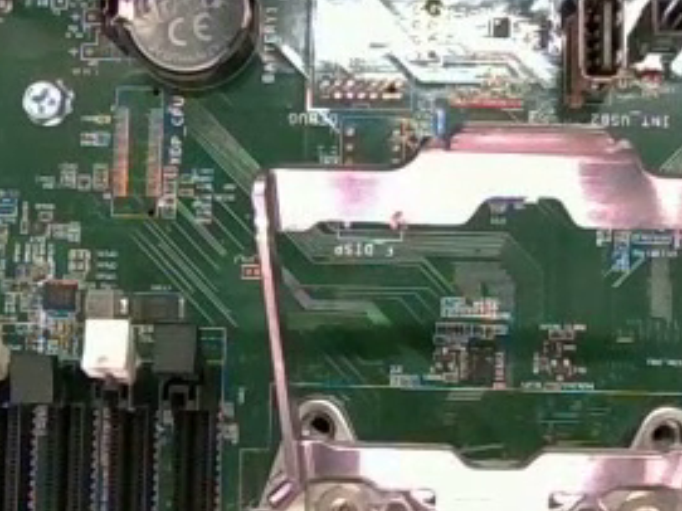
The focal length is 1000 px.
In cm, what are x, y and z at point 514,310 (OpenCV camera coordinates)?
(2.8, 0.9, 15.9)

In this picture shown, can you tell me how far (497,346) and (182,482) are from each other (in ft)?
0.179

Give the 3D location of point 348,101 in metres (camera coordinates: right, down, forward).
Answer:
(0.001, -0.025, 0.164)

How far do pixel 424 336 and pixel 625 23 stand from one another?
2.40 inches

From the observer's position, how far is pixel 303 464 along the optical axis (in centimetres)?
15.6

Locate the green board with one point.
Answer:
(76,185)

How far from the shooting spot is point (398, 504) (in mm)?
153

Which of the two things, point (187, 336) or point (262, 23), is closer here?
point (187, 336)

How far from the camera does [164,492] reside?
159 mm

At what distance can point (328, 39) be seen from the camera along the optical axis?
16.6cm

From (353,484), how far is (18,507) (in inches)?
2.11

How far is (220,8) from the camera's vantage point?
162mm

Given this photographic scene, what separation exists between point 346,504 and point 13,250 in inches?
2.69

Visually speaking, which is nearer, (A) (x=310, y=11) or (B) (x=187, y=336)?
(B) (x=187, y=336)

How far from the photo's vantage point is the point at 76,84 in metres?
0.168

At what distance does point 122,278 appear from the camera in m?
0.165

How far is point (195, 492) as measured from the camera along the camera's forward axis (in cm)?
15.9

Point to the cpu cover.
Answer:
(517, 190)
